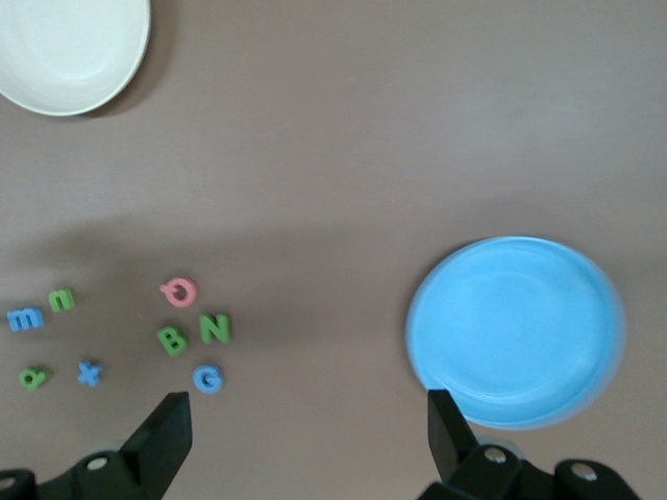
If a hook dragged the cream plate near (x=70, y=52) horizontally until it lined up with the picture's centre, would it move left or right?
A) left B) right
B) right
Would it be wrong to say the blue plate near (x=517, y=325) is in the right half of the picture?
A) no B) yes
A) no
